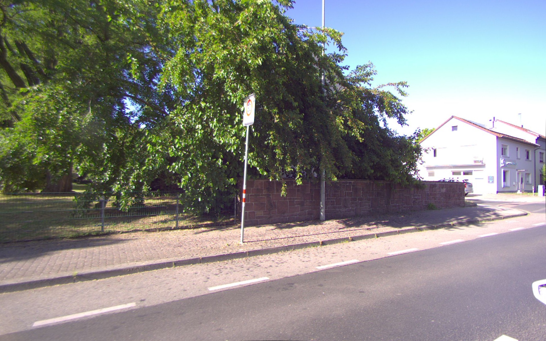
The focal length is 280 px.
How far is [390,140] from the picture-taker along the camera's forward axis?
11597 mm

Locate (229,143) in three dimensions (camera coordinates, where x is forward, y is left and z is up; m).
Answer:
(6.97, 1.14, 0.69)

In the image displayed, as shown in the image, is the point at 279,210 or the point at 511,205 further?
the point at 511,205

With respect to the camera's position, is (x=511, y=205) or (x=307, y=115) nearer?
(x=307, y=115)

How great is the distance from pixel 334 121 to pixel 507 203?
1636 cm

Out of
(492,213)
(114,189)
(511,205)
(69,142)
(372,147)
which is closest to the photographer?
(69,142)

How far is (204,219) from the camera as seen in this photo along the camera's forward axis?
8.45 meters

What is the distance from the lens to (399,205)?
41.5 ft

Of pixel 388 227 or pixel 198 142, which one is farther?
pixel 388 227

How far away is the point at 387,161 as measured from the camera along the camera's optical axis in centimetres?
1034

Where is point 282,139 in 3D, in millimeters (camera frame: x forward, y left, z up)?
(8395, -235, 960)

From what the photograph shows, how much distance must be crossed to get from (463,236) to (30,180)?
19448mm

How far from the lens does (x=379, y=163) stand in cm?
1150

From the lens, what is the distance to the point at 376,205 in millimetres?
11867

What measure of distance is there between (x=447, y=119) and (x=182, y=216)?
3630cm

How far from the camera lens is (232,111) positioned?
7.49m

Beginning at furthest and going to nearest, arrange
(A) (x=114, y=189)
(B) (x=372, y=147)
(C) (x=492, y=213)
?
1. (C) (x=492, y=213)
2. (B) (x=372, y=147)
3. (A) (x=114, y=189)

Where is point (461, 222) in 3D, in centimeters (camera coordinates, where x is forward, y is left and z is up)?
(1001, -666, -172)

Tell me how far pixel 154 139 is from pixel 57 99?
8.72 feet

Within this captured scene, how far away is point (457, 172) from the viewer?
33.7 meters

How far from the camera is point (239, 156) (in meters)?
8.48

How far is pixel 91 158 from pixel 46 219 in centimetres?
190

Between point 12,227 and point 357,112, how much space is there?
33.7 feet
